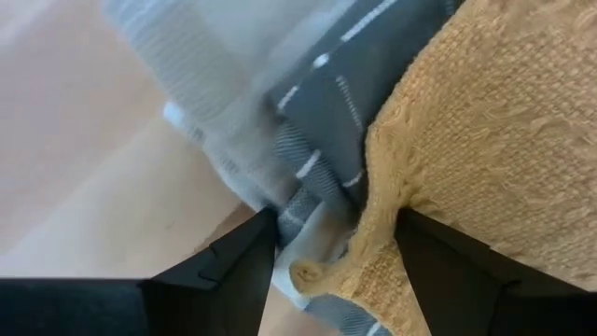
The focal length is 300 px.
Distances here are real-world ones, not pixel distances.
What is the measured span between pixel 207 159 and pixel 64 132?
4.6cm

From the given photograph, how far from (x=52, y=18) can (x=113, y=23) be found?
1.8 cm

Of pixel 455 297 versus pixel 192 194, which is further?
pixel 192 194

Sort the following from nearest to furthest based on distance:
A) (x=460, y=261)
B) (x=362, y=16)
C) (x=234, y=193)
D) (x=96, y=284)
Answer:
(x=96, y=284), (x=460, y=261), (x=362, y=16), (x=234, y=193)

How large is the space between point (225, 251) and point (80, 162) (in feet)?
0.220

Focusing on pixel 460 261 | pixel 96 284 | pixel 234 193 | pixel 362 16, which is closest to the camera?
pixel 96 284

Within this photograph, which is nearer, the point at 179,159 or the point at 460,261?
the point at 460,261

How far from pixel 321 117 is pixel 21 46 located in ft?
0.317

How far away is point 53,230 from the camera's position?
0.328ft

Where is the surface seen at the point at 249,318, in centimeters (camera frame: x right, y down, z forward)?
(-1.3, 3.7, 7.5)

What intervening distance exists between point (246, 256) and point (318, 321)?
0.070 metres

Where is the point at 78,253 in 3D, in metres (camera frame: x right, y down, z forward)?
(-0.076, 0.028, 0.102)

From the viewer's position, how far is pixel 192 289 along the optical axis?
0.046 m

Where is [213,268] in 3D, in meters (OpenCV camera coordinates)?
(-0.018, 0.020, 0.063)

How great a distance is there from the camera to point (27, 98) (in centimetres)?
9.5

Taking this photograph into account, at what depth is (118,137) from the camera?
10.2 centimetres

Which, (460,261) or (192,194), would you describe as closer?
(460,261)

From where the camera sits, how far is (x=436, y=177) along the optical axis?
107 millimetres

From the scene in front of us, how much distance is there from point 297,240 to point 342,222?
0.016 meters

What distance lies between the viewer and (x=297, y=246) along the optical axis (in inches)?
3.80

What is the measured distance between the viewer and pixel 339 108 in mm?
90

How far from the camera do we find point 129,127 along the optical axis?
10.3cm

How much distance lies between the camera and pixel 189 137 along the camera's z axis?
10.7 centimetres
